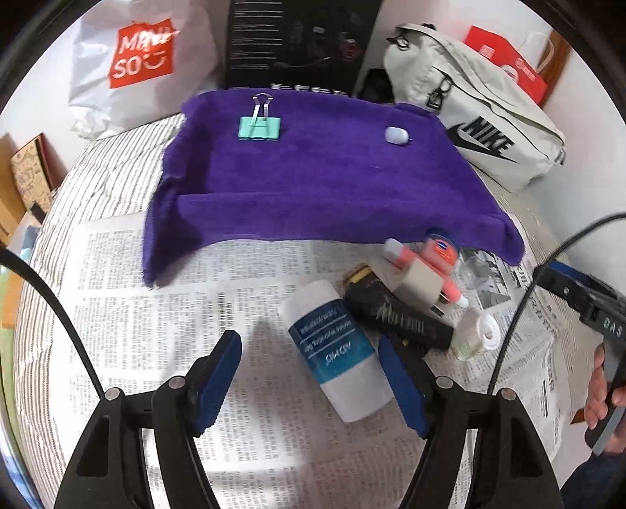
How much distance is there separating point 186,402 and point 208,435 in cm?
6.5

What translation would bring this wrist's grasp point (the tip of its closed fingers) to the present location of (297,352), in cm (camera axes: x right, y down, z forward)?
(-0.7, 1.4, 0.9)

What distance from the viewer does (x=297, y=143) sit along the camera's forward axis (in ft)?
0.758

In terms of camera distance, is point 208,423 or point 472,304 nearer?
point 208,423

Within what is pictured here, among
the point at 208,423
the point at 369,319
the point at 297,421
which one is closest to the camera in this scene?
the point at 208,423

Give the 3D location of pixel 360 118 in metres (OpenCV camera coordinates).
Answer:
(0.070, -0.207, 0.270)

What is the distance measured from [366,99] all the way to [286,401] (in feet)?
1.519

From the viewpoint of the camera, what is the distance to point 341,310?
12.8cm

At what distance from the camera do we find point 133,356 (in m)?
0.117

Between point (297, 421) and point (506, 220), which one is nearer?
point (297, 421)

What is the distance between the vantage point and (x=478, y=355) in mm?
154

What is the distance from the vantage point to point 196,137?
0.186 meters

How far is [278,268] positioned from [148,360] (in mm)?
108

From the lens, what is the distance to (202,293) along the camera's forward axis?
14.7 cm

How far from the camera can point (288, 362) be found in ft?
0.445

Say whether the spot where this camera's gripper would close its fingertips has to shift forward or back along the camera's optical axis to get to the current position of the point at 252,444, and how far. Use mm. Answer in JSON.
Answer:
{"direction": "back", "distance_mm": 24}

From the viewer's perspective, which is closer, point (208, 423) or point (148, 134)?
point (208, 423)

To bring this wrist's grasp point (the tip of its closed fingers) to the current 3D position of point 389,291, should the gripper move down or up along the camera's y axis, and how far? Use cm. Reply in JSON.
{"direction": "up", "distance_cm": 2.2}

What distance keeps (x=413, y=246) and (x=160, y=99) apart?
347 mm

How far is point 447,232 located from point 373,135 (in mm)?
171

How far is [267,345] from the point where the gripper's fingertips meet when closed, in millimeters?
28

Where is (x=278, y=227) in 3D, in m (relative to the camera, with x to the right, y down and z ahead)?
(-0.021, -0.031, 0.162)

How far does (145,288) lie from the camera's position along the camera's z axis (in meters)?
0.139

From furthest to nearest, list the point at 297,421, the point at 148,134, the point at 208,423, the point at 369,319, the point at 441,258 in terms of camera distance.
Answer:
the point at 148,134
the point at 441,258
the point at 369,319
the point at 297,421
the point at 208,423

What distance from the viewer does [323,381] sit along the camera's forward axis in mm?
114

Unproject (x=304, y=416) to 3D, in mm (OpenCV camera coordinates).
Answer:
(-3, 82, 120)

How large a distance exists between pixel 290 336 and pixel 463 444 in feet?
0.377
